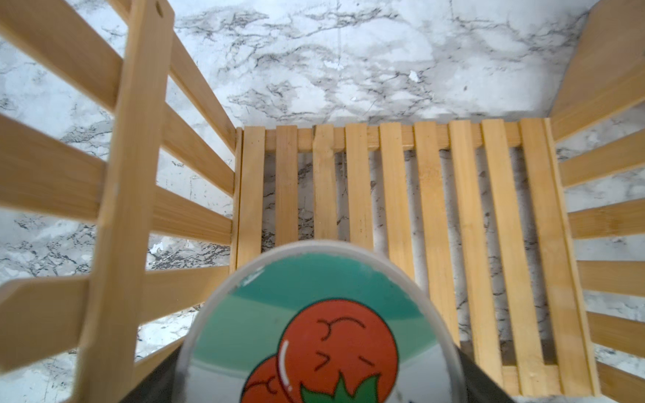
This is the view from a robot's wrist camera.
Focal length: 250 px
Question: Work out how far the jar at column 318, row 326 is from the spot at column 548, row 301.
Answer: I'd say 225 millimeters.

Question: distance the spot at column 580, row 328 and the spot at column 512, row 381
Answer: Somewhere around 64 millimeters.

Question: Distance from camera: which is greater, the jar at column 318, row 326 or the spot at column 312, row 22?
Answer: The spot at column 312, row 22, it's more distant.

Question: Where along the depth axis is the spot at column 177, row 327, counting from the camera?
Answer: The spot at column 177, row 327 sits about 210 millimeters away.

Question: depth from camera for the spot at column 120, row 85
Answer: Estimated at 95 millimeters.

